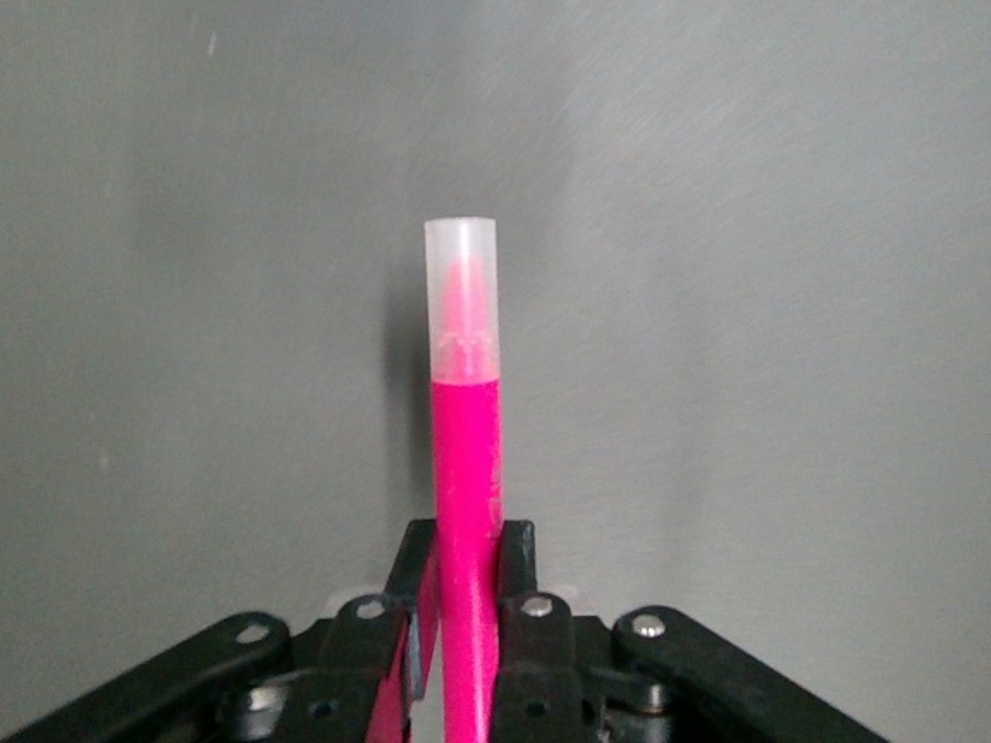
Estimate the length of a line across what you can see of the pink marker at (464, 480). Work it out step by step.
Actual span ≈ 1.4 cm
Edges: (435, 481), (499, 479)
Span in pixels = √((499 − 435)² + (481 − 479)²) = 64 px
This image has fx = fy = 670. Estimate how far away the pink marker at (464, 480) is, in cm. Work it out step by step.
Depth = focal length × actual span ÷ span in pixels = 670 × 1.4 ÷ 64 = 14.7 cm
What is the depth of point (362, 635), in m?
0.111
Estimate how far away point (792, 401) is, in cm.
22.8
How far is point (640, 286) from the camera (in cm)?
22.2
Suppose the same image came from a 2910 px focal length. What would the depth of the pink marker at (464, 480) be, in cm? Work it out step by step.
Depth = focal length × actual span ÷ span in pixels = 2910 × 1.4 ÷ 64 = 63.7 cm
